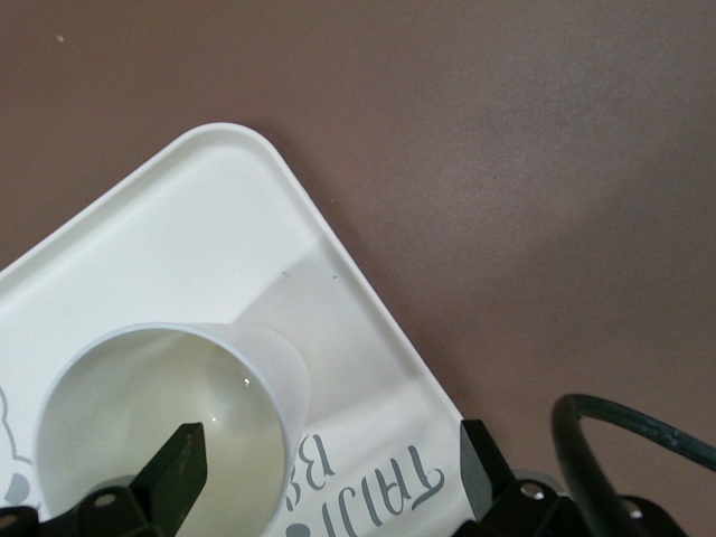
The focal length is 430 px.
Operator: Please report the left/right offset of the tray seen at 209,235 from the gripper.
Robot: left: 61mm
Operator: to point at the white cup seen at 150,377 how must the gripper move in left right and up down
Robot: left: 77mm / up: 13mm
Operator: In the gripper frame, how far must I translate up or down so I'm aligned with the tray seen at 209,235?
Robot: up: 71mm
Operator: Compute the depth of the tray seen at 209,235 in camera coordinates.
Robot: approximately 208mm
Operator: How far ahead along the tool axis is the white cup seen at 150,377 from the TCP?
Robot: approximately 18mm
